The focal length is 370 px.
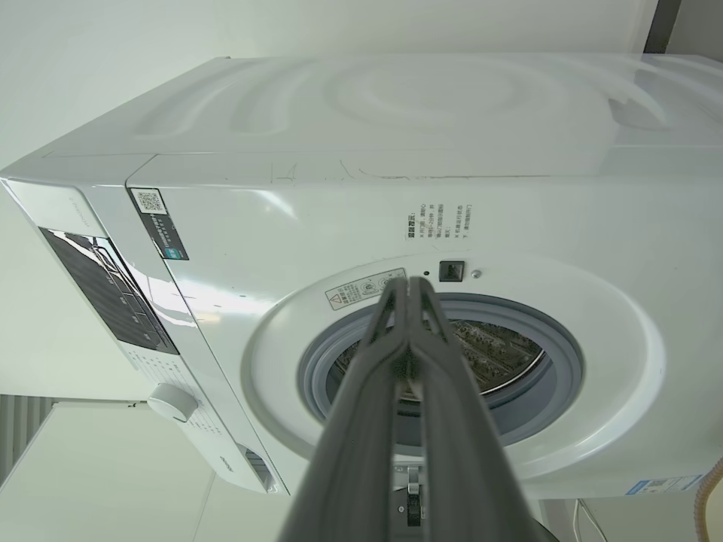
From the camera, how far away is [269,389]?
465 mm

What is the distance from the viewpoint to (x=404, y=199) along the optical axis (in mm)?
263

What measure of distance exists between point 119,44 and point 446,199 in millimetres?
839

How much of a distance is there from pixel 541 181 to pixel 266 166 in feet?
0.651

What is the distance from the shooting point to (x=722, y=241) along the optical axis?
0.259m

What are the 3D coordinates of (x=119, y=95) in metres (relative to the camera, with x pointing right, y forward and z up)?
(-0.513, 0.827, 0.372)

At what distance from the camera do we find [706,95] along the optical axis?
397 mm

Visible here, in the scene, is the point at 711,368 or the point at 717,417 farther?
the point at 717,417

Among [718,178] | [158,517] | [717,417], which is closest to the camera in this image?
[718,178]

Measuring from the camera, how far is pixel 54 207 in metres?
0.307

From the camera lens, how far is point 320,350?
1.339 ft

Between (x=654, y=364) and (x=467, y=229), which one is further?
(x=654, y=364)

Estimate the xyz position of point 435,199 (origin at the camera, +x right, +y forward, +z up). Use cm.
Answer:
(5.3, 26.1, 5.2)

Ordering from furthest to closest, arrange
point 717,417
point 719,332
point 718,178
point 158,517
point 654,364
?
point 158,517 → point 717,417 → point 654,364 → point 719,332 → point 718,178

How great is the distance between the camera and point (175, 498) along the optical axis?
3.891ft

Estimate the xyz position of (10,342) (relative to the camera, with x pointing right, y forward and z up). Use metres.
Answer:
(-1.187, 1.342, -0.244)

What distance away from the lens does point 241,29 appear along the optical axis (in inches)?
28.74

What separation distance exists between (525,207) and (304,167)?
0.164 m

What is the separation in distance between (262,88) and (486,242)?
1.205 ft

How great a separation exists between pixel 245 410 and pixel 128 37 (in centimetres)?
75.7

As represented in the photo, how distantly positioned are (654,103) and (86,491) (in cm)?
174.6

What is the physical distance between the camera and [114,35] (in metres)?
0.754

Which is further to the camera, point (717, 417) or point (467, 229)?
point (717, 417)
